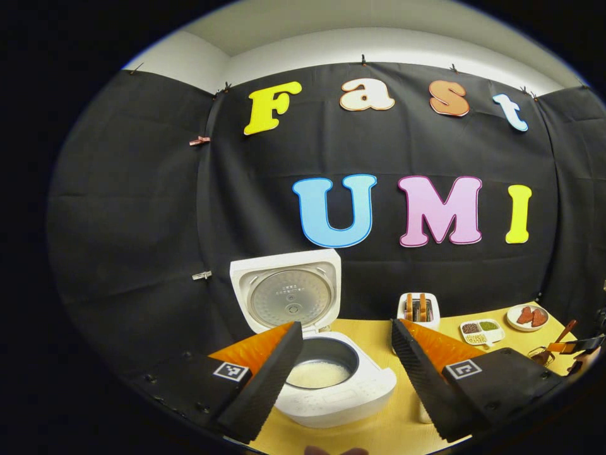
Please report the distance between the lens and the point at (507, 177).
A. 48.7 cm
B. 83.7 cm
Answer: A
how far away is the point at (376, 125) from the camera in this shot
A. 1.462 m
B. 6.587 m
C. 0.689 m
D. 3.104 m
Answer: C
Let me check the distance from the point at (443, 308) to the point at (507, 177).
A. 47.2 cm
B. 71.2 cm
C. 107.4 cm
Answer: B
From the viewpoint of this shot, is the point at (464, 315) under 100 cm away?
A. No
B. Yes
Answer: B
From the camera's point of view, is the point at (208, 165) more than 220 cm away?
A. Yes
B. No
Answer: B
